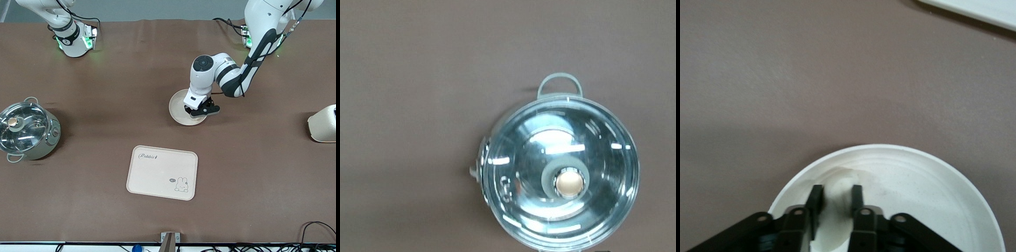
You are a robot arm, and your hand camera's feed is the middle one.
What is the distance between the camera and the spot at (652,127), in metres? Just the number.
0.644
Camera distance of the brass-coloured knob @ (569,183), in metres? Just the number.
0.458
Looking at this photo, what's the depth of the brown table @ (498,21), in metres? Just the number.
0.626
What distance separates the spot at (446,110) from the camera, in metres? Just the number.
0.630
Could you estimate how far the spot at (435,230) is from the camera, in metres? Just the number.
0.639
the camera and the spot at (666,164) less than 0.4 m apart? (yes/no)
no
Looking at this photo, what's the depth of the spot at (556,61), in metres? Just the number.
0.633
